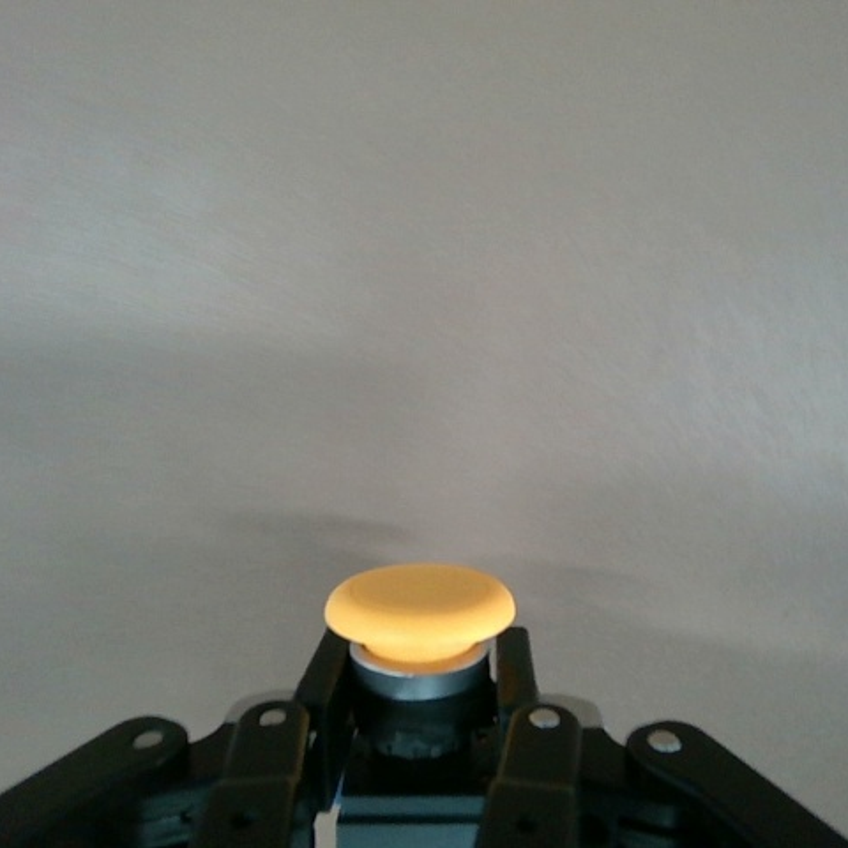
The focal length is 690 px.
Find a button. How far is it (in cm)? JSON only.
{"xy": [417, 617], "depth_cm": 13.3}
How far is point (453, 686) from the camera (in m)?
0.130
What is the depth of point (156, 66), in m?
0.196
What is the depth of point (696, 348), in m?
0.197
